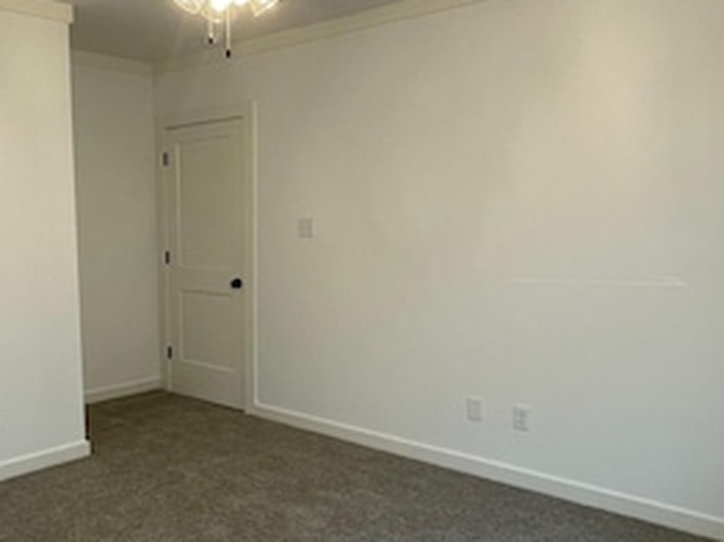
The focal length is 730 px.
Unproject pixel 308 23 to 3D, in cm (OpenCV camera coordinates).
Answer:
(-35, -140, 430)

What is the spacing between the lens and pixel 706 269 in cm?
334

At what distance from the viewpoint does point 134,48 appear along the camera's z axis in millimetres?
4650

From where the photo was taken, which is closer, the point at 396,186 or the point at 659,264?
the point at 659,264

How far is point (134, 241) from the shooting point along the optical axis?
515 centimetres

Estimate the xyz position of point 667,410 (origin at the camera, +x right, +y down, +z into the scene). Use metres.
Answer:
(1.25, 0.61, 3.45)

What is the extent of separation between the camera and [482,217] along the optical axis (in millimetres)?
3870

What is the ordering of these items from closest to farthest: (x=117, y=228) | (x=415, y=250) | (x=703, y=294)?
1. (x=703, y=294)
2. (x=415, y=250)
3. (x=117, y=228)

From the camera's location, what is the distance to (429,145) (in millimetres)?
4002

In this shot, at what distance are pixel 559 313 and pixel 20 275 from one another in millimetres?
2659

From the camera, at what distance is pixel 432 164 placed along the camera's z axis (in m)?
4.00

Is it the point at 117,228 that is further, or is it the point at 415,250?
the point at 117,228

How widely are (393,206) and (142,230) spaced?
6.76ft

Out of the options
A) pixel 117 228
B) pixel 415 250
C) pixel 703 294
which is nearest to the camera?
pixel 703 294

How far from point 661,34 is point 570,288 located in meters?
1.11

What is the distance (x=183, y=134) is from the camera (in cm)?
504

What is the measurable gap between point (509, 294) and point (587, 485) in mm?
955

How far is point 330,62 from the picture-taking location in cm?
430

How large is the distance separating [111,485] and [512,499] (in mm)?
1956

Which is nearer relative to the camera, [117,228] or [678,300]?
[678,300]

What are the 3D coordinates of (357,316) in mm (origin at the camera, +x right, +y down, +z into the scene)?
(-65, 274, 4306)

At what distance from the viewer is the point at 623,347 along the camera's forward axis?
11.6 feet

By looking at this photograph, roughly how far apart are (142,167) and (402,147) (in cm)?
209
